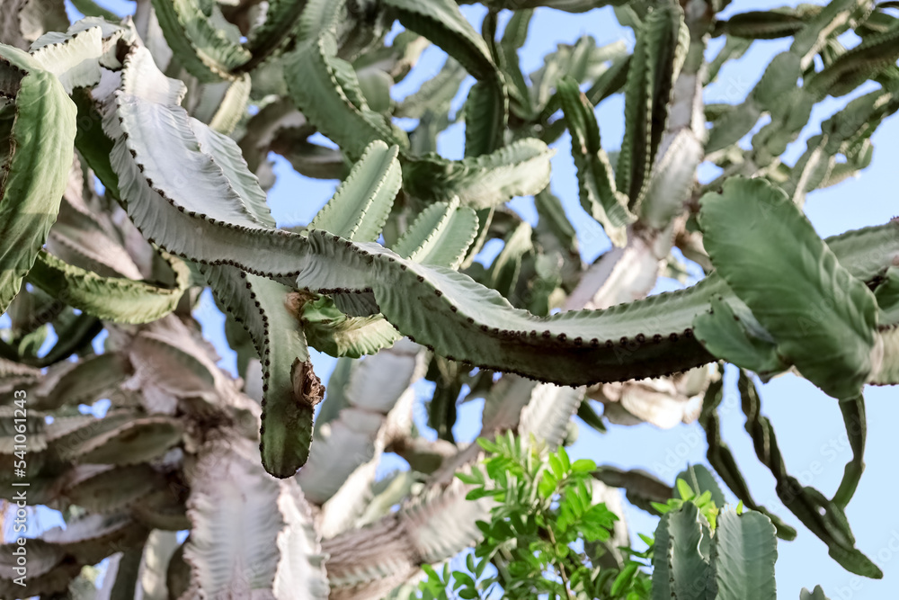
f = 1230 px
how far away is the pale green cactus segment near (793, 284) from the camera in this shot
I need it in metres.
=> 1.03 metres, roughly.
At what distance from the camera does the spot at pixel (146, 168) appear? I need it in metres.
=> 1.36 metres.
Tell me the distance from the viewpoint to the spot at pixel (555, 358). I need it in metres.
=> The camera is 1.15 metres from the spot at pixel (555, 358).
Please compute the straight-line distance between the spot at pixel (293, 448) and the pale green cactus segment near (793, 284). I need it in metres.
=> Around 0.57 metres.
